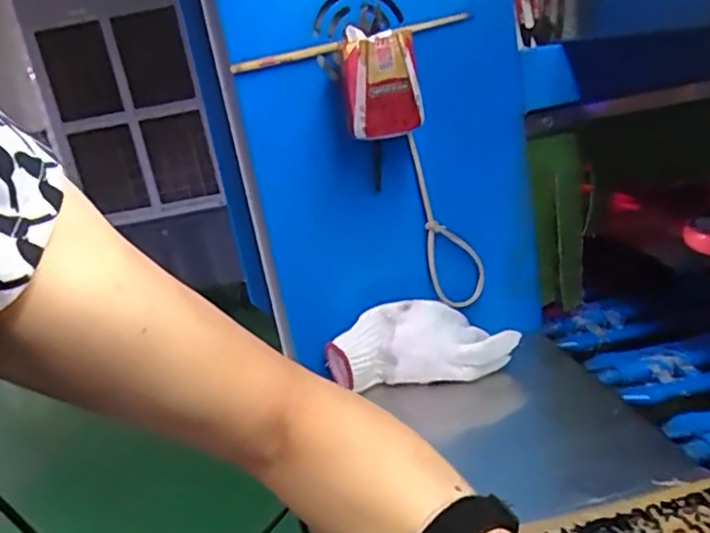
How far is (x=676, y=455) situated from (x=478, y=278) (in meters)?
0.26

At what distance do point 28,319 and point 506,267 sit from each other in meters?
0.57

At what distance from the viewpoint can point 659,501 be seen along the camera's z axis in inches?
17.52

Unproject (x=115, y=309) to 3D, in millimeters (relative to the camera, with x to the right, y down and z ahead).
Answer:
(-97, 17, 260)

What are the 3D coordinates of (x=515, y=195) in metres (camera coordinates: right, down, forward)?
(0.179, -0.079, 0.713)

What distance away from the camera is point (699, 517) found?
1.384ft

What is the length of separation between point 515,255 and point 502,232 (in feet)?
0.10

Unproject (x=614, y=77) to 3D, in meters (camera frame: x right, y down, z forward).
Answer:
(0.324, -0.235, 0.798)

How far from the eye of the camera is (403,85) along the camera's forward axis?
0.56 metres

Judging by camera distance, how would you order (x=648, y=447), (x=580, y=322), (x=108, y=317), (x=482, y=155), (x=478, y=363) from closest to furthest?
(x=108, y=317)
(x=648, y=447)
(x=478, y=363)
(x=482, y=155)
(x=580, y=322)

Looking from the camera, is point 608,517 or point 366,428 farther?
point 608,517

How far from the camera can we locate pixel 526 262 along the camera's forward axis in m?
0.73

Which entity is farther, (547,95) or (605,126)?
(605,126)

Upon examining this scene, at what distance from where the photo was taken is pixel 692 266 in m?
0.83

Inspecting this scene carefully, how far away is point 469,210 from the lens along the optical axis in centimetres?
73.4

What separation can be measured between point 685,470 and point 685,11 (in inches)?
16.99

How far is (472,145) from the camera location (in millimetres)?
711

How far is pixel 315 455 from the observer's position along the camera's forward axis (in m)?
0.34

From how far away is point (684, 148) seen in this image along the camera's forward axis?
755 millimetres

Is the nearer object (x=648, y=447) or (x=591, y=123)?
(x=648, y=447)

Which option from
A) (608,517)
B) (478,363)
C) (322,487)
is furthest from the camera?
(478,363)

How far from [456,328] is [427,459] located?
318 mm

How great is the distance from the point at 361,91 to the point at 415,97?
1.94 inches
